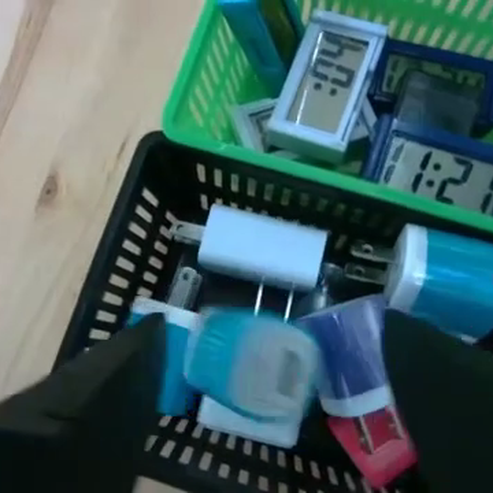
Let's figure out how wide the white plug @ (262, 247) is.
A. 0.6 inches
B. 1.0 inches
B.
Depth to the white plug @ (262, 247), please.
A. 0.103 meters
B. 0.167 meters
B.
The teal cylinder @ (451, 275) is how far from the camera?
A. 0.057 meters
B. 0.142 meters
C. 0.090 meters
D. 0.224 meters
B.
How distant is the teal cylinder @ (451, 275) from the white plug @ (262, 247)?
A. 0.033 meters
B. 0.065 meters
B.
